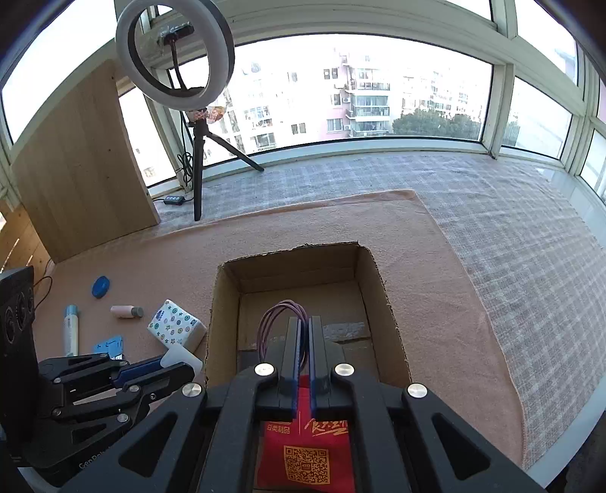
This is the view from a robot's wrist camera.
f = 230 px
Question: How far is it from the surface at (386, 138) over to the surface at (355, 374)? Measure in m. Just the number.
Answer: 0.624

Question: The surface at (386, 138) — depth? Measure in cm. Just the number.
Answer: 53.4

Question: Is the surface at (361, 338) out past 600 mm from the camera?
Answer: nope

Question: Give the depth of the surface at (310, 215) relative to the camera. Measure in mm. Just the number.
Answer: 391

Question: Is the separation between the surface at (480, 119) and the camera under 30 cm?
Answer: nope

